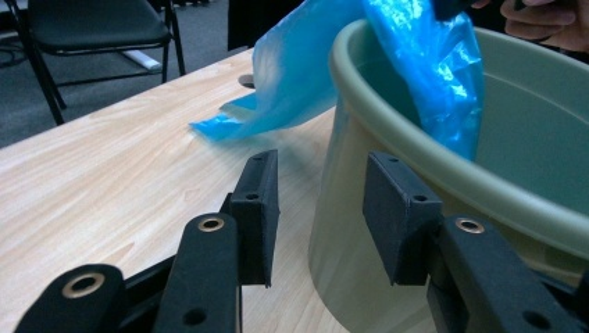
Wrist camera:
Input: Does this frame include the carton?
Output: No
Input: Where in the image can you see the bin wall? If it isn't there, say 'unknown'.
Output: [347, 264]
